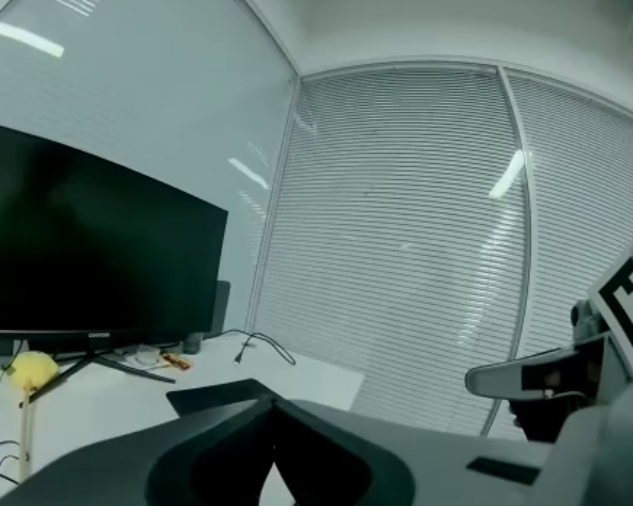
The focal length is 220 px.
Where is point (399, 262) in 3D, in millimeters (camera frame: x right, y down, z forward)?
(317, 30, 838)

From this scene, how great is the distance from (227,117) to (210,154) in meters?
0.192

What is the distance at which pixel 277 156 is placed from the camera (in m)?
1.085

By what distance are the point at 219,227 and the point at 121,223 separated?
0.243 m

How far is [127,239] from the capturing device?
0.316 m

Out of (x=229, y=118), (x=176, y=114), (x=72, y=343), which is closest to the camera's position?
(x=72, y=343)

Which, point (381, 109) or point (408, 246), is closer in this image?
point (408, 246)

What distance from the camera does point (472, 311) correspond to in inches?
28.13

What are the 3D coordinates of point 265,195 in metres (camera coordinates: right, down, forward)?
(-0.233, -0.276, 1.019)

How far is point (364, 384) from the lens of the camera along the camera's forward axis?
770mm

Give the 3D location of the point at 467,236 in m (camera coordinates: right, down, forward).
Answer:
(0.564, -0.078, 0.776)

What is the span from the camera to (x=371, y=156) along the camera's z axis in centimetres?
96.8

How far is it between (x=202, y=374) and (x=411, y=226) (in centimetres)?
86.0

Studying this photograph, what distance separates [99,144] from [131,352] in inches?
20.45

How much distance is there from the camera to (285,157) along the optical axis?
3.676 feet

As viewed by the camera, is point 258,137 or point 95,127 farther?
point 258,137

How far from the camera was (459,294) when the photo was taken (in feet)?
2.439

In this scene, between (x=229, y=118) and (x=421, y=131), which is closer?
(x=229, y=118)

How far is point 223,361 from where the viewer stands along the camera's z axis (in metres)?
0.530

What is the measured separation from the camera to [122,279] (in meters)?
0.304

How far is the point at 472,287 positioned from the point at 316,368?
2.058ft

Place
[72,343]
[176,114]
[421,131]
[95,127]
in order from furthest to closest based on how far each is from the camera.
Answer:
1. [421,131]
2. [176,114]
3. [95,127]
4. [72,343]

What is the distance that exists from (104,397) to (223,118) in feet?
3.006
